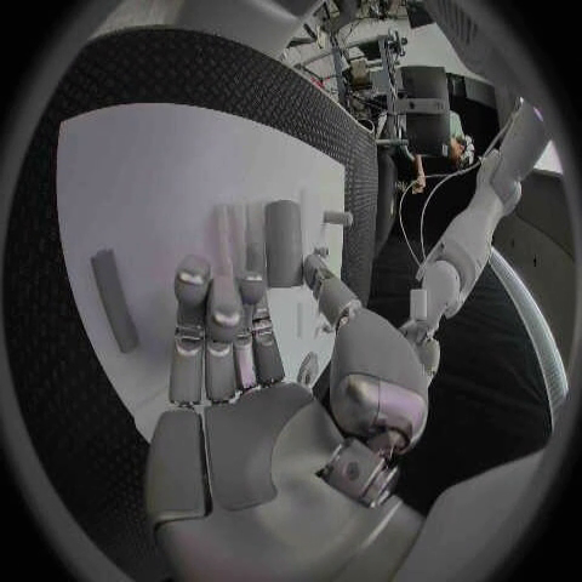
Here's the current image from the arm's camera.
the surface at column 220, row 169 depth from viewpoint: 11cm
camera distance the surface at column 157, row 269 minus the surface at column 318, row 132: -11cm
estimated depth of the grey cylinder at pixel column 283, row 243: 14cm
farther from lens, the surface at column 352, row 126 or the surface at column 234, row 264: The surface at column 352, row 126
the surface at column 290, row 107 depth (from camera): 15cm
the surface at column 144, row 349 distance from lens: 9cm
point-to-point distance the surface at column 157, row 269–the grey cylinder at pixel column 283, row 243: 10cm
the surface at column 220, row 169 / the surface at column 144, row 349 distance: 12cm
